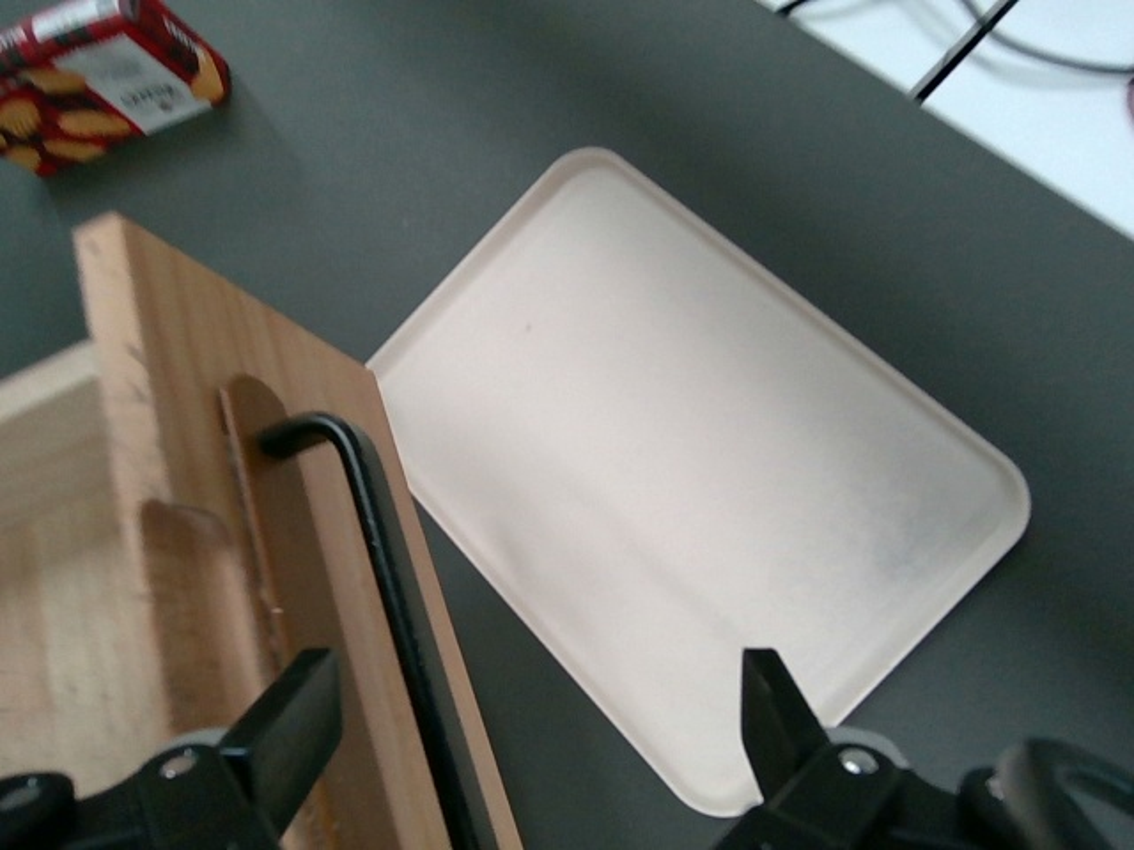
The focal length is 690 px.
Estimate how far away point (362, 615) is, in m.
0.22
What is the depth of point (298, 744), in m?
0.12
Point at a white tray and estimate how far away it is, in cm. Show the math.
Position in the image: (686, 477)
Endpoints: (465, 261), (887, 670)
Span in pixels = √((887 − 465)² + (670 − 261)²) = 588 px
Real span ≈ 38.0 cm
Depth = focal length × real span / span in pixels = 690 × 38.0 / 588 = 44.6 cm
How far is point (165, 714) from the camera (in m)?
0.15
